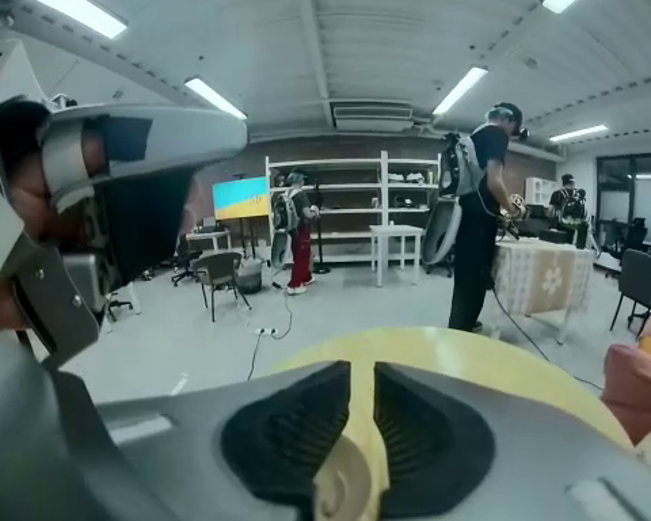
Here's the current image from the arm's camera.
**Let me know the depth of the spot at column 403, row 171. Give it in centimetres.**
I'd estimate 372.9 cm.

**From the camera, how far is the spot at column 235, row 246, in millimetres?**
It's about 4825 mm away.

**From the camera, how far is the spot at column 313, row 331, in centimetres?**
195.3 cm or so.

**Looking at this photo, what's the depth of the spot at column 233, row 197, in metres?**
The spot at column 233, row 197 sits about 4.340 m away.

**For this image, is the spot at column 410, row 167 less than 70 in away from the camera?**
nope

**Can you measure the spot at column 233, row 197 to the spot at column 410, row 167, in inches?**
147.7 in

